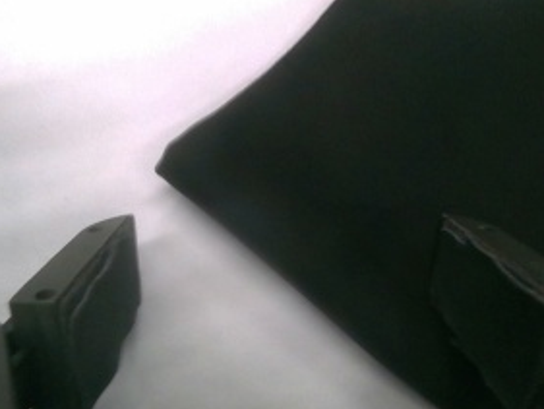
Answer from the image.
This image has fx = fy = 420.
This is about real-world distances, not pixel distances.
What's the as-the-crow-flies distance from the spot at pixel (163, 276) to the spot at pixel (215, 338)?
2.0 centimeters
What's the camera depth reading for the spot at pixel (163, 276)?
10.3 centimeters
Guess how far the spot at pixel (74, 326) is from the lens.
6.0 centimeters
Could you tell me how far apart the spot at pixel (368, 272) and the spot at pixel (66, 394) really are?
6.6 centimeters
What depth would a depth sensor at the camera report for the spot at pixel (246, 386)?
9.5 centimeters
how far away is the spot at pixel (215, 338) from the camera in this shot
9.9 centimeters
